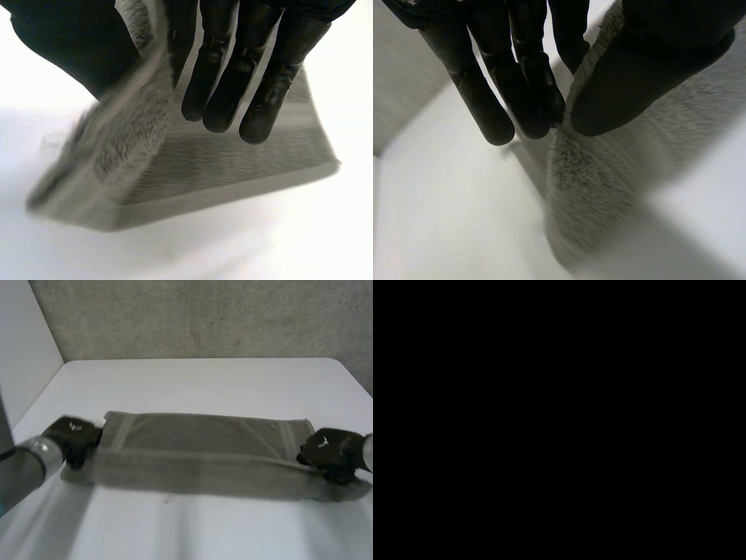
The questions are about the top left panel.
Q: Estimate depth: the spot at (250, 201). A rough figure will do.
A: Around 25 cm.
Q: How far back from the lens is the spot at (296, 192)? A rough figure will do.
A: Around 27 cm.
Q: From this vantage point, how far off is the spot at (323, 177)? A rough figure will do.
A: Around 30 cm.
